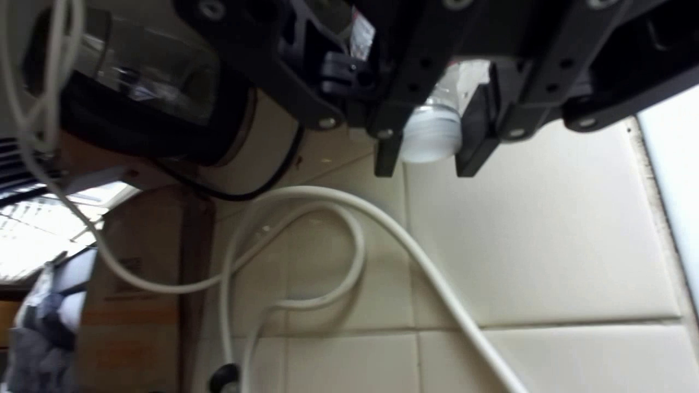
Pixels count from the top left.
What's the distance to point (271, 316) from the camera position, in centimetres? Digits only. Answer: 32
